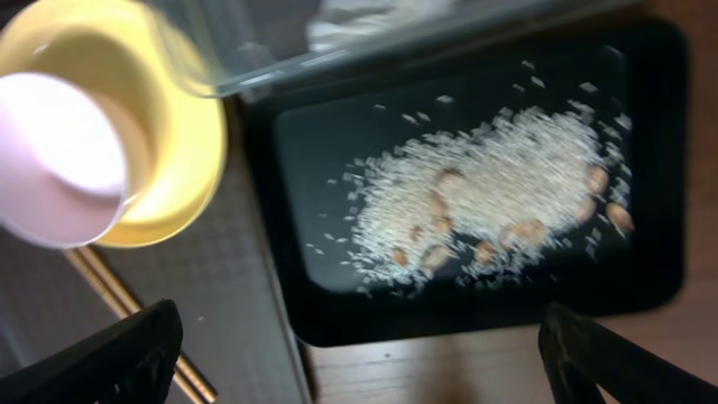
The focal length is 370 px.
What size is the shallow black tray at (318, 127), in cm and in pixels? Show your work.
Real size ≈ 27.7 cm
Edge pixels: (267, 229), (683, 158)
Size in pixels = √((683 − 267)² + (229 − 158)²) = 422 px
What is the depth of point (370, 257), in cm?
29.5
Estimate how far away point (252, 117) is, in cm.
24.9
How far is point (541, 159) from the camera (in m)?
0.261
